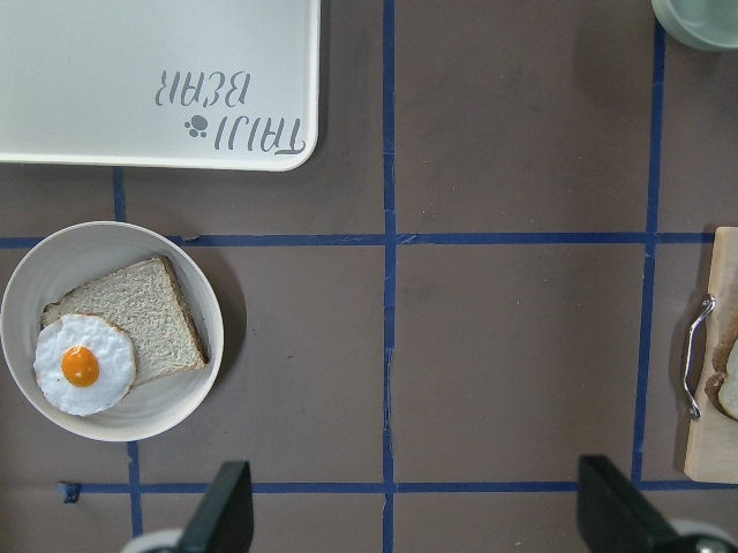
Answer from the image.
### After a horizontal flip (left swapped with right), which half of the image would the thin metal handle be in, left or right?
left

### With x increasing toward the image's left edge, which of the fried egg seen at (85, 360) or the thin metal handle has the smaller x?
the thin metal handle

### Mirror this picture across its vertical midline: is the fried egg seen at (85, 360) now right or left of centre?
right

